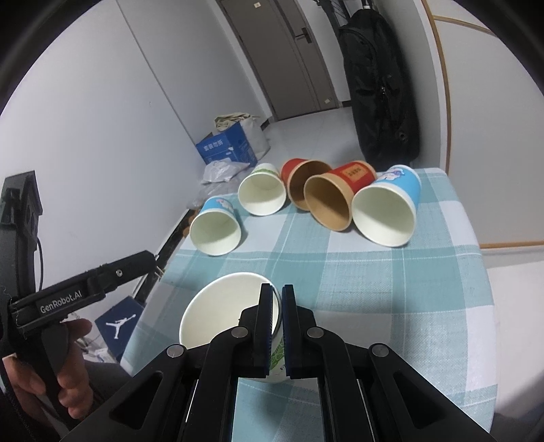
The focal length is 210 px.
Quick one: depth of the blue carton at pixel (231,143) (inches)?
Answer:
51.9
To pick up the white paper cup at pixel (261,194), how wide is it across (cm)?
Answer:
7.2
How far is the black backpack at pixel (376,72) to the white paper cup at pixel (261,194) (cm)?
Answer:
36.9
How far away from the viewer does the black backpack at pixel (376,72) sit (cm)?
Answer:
30.8
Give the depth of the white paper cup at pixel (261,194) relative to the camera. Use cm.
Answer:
32.4
